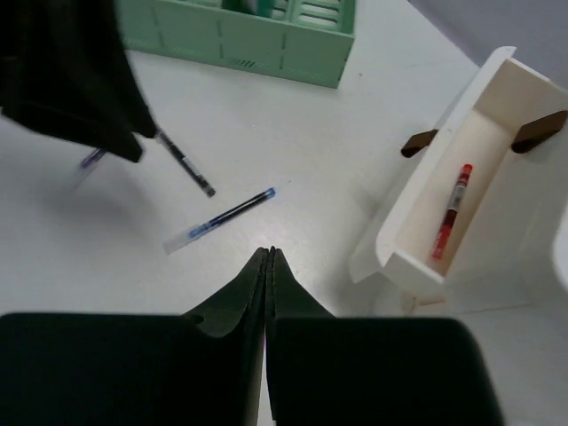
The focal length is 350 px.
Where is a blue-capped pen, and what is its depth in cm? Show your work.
Pixel: (198, 231)
Edge pixels: (164, 249), (274, 189)
Size in the image = √((274 - 164)² + (249 - 189)²) = 125 px
Actual size ≈ 14.4 cm
Depth = focal length × actual size / size in the image = 350 × 14.4 / 125 = 40.3 cm
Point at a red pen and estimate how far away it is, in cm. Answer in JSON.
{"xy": [460, 186], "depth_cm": 34.1}
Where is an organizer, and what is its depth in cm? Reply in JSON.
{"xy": [506, 256], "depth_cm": 19.1}
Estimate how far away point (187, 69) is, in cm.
47.2
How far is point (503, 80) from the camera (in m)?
0.346
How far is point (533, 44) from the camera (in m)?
0.468
